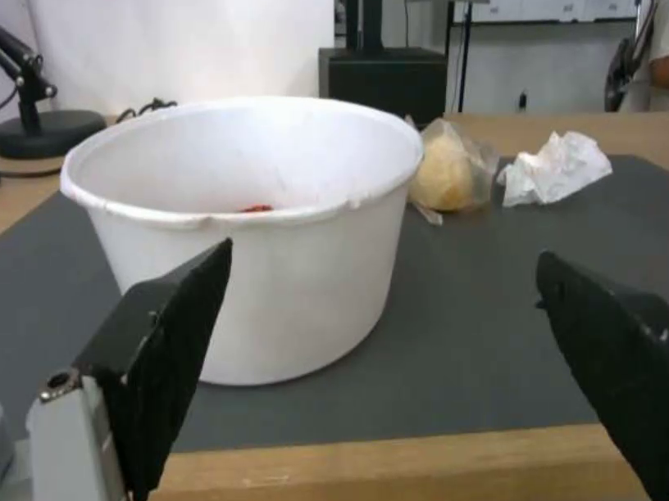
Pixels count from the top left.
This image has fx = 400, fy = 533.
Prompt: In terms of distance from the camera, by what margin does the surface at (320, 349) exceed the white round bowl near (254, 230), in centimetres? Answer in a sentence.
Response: The surface at (320, 349) sits 5.6 cm further back.

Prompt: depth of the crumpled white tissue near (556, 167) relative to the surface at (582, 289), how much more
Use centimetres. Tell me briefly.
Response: By about 30.7 cm.

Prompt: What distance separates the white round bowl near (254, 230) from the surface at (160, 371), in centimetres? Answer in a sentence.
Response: That's roughly 10.0 cm.

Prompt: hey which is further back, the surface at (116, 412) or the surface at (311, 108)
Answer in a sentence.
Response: That would be the surface at (311, 108).

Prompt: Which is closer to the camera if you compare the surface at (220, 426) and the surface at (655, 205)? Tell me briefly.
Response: The surface at (220, 426), by the look of it.

